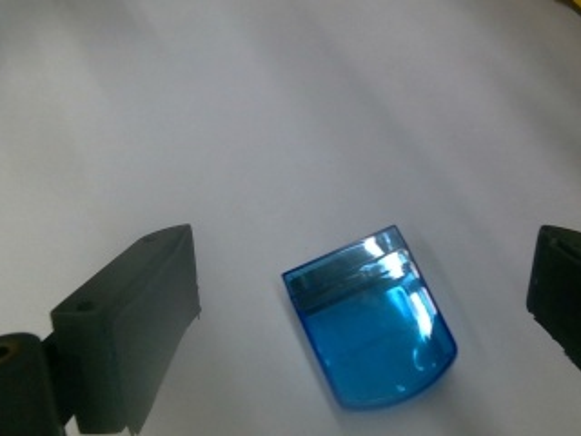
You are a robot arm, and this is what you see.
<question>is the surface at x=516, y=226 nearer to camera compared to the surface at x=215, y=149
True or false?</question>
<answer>True.</answer>
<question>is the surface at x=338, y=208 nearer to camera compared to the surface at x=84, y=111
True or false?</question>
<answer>True.</answer>
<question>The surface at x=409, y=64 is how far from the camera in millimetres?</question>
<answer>215 mm.</answer>
